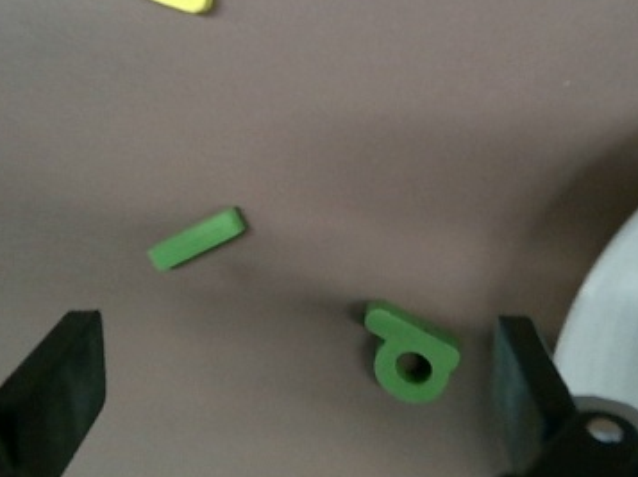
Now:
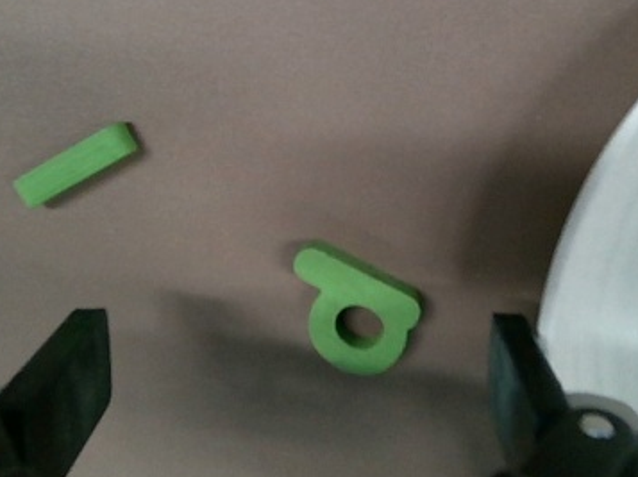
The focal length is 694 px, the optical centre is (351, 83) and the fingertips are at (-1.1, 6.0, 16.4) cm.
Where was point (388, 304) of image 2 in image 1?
[434, 351]
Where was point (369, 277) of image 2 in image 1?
[420, 331]
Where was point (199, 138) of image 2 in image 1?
[292, 221]
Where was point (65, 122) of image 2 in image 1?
[189, 205]
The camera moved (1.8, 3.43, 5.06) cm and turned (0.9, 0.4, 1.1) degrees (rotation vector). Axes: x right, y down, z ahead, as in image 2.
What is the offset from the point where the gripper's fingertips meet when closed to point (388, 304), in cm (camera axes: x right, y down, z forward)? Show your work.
Match in image 1: (434, 351)
Lens distortion: small
With the camera's turn undone = (434, 351) rotated by (-0.9, -0.4, -1.1) degrees = (435, 362)
Parallax in y = 362 - 304 = 58 px
Pixels from centre = 362 - 83 = 279 px
Depth = (focal length * move down - pixels from centre * move ahead) / parallax = (694 * 3.43 - 279 * 5.06) / 58 = (2380.42 - 1411.74) / 58 = 968.68 / 58 = 16.7 cm
Right of the camera = (x - centre x) * depth / focal length = (388 - 351) * 16.7 / 694 = 0.9 cm
Down from the camera = (y - centre y) * depth / focal length = (304 - 83) * 16.7 / 694 = 5.3 cm
From the fingertips = (right, down, depth) - fingertips = (0.9, 5.3, 16.7) - (-1.1, 6.0, 16.4) = (2.0, -0.7, 0.3) cm
Between the fingers? yes
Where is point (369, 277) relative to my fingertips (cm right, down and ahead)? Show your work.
Match in image 1: (420, 331)
Lens distortion: small
With the camera's turn undone = (420, 331) rotated by (-0.9, -0.4, -1.1) degrees = (420, 342)
Parallax in y = 342 - 277 = 65 px
Pixels from centre = 342 - 83 = 259 px
Depth = (focal length * move down - pixels from centre * move ahead) / parallax = (694 * 3.43 - 259 * 5.06) / 65 = (2380.42 - 1310.54) / 65 = 1069.88 / 65 = 16.5 cm
Right of the camera = (x - centre x) * depth / focal length = (369 - 351) * 16.5 / 694 = 0.4 cm
Down from the camera = (y - centre y) * depth / focal length = (277 - 83) * 16.5 / 694 = 4.6 cm
From the fingertips = (right, down, depth) - fingertips = (0.4, 4.6, 16.5) - (-1.1, 6.0, 16.4) = (1.5, -1.4, 0.1) cm
Between the fingers? maybe
